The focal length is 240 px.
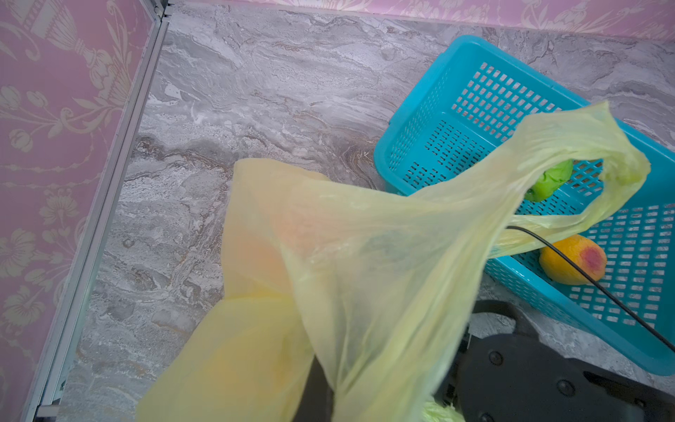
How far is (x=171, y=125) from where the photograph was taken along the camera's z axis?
0.372 meters

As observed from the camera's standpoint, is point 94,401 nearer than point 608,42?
Yes

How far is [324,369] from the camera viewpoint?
76mm

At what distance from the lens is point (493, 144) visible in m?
0.406

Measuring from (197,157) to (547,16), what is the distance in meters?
0.768

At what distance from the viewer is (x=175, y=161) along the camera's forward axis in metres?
0.355

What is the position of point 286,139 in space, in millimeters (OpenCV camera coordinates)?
(-79, -102, 381)

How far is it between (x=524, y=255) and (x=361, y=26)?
1.582 ft

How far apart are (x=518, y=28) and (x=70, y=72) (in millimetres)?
820

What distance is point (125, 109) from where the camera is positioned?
1.371ft

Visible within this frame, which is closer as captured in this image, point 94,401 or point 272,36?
point 94,401

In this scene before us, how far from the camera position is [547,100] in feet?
1.089

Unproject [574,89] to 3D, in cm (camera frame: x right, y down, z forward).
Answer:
(48.1, -22.1, 47.4)

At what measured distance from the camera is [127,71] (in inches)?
17.01

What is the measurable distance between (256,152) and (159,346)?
10.44 inches

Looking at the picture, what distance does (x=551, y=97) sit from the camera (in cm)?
32.8

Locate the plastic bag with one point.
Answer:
[365,256]

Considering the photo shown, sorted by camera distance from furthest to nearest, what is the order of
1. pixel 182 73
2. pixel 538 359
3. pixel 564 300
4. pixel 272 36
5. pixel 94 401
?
pixel 272 36 > pixel 182 73 > pixel 94 401 > pixel 564 300 > pixel 538 359
